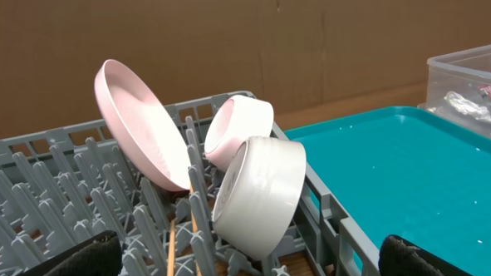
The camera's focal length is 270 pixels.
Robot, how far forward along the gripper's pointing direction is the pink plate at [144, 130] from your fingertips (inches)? 10.8 in
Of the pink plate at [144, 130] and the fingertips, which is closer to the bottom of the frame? the fingertips
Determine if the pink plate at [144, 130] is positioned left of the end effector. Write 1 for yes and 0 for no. 1
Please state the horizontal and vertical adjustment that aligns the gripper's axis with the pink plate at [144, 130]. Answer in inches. left 5.8 in, then down 2.6 in
